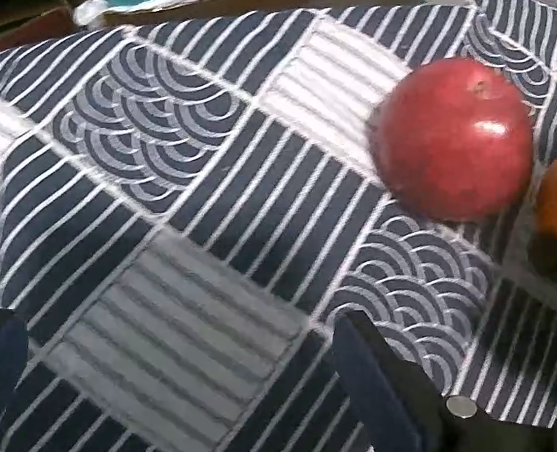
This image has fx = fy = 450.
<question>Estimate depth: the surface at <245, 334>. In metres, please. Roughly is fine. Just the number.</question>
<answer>0.17</answer>
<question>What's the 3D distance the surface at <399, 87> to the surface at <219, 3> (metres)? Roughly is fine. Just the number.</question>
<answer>0.21</answer>
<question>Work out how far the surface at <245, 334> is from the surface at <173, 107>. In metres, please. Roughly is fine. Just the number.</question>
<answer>0.11</answer>
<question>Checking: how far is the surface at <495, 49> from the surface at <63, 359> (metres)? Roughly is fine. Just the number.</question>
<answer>0.28</answer>
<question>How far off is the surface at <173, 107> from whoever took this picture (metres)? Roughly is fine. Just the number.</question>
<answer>0.20</answer>
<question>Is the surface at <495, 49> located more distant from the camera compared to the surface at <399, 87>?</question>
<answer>Yes</answer>
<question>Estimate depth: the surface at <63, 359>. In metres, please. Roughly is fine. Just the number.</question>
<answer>0.15</answer>
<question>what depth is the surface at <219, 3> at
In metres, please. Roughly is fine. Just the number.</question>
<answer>0.33</answer>
